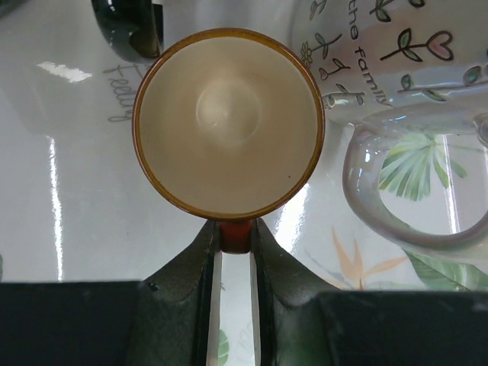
After releasing the orange mug at pixel (228, 122), which way in the camera image should the wrist move to get to the pearly white mug at pixel (426, 69), right or left?
right

Suppose the image were accidentally flipped horizontally. Would the pearly white mug at pixel (426, 69) then show up to the right or left of the orange mug at pixel (228, 122)?
left

